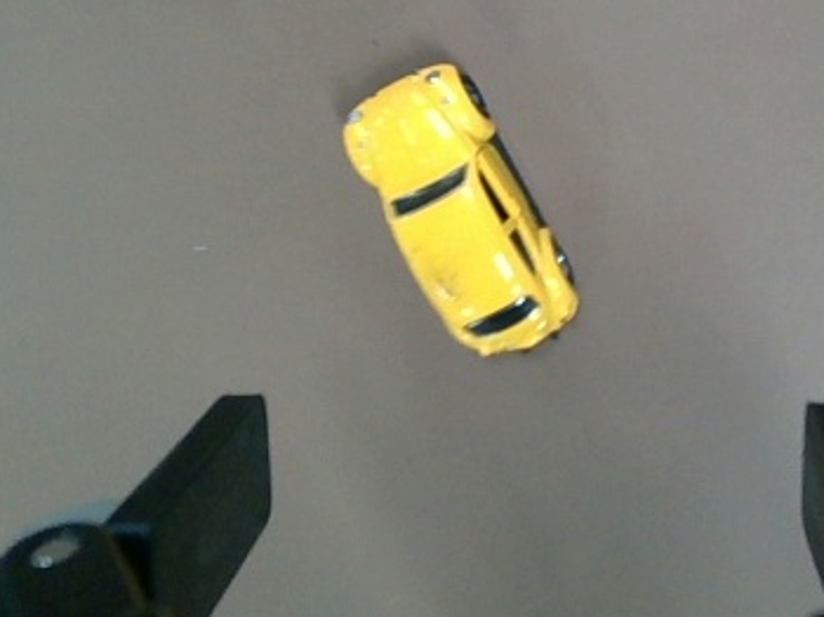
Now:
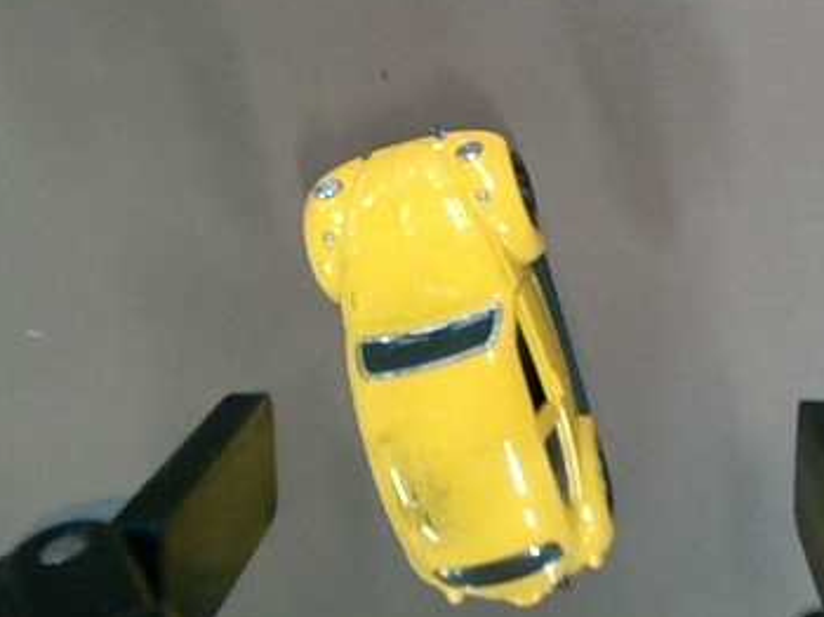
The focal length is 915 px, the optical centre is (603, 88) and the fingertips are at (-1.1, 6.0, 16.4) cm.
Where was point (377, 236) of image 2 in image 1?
[389, 139]
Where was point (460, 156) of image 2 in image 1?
[427, 81]
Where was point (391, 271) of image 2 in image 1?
[401, 157]
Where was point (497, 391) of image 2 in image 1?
[473, 211]
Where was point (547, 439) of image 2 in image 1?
[511, 235]
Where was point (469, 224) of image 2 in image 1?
[441, 120]
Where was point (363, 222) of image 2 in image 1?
[379, 133]
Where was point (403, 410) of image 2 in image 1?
[422, 231]
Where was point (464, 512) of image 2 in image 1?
[470, 283]
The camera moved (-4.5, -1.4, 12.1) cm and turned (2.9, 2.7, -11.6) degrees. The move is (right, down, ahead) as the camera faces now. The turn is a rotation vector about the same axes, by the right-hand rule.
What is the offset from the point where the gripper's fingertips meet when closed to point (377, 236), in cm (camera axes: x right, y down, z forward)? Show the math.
In image 1: (389, 139)
Lens distortion: small
With the camera's turn undone = (389, 139) rotated by (-2.9, -2.7, 11.6) degrees = (332, 137)
Disparity in y = 137 - 236 = -99 px
Pixels from centre = 137 - 88 = 49 px
Depth = (focal length * move down - pixels from centre * move ahead) / disparity = (915 * (-1.4) - 49 * 12.1) / (-99) = (-1281 - 592.9) / (-99) = -1873.9 / (-99) = 18.9 cm
Right of the camera = (x - centre x) * depth / focal length = (377 - 603) * 18.9 / 915 = -4.7 cm
Down from the camera = (y - centre y) * depth / focal length = (236 - 88) * 18.9 / 915 = 3.1 cm
From the fingertips = (right, down, depth) - fingertips = (-4.7, 3.1, 18.9) - (-1.1, 6.0, 16.4) = (-3.6, -2.9, 2.5) cm
Would closing now pinch that exact spot? no
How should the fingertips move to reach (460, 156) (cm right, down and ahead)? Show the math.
In image 1: (427, 81)
Lens distortion: small
With the camera's turn undone = (427, 81) rotated by (-2.9, -2.7, 11.6) degrees = (383, 87)
Disparity in x = 383 - 460 = -77 px
Pixels from centre = 383 - 603 = -220 px
Depth = (focal length * move right - pixels from centre * move ahead) / disparity = (915 * (-4.5) - (-220) * 12.1) / (-77) = (-4117.5 - (-2662)) / (-77) = -1455.5 / (-77) = 18.9 cm
Right of the camera = (x - centre x) * depth / focal length = (460 - 603) * 18.9 / 915 = -3.0 cm
Down from the camera = (y - centre y) * depth / focal length = (156 - 88) * 18.9 / 915 = 1.4 cm
From the fingertips = (right, down, depth) - fingertips = (-3.0, 1.4, 18.9) - (-1.1, 6.0, 16.4) = (-1.9, -4.6, 2.5) cm
Would closing now pinch that exact spot? no
